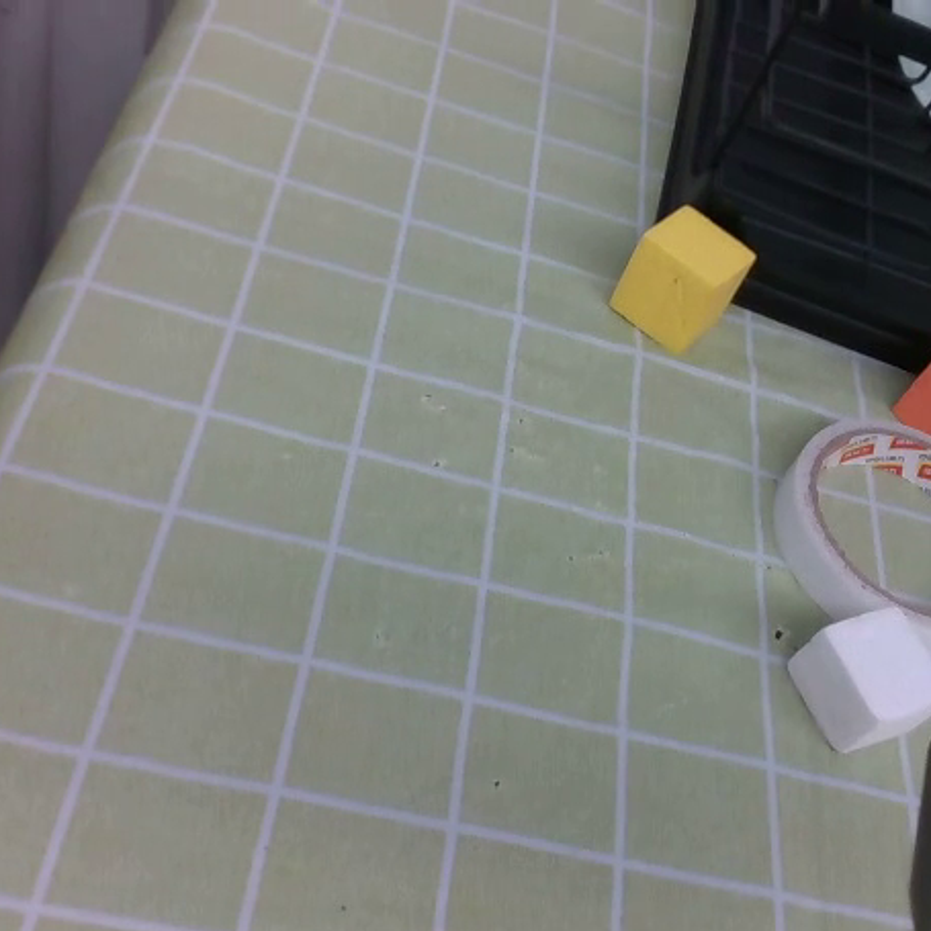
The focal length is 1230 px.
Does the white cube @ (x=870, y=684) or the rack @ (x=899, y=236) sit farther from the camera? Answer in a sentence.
It would be the rack.

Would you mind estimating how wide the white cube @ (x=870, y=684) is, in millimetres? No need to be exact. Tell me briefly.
42 mm wide.

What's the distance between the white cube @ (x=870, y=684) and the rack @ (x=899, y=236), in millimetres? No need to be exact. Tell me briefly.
254 mm

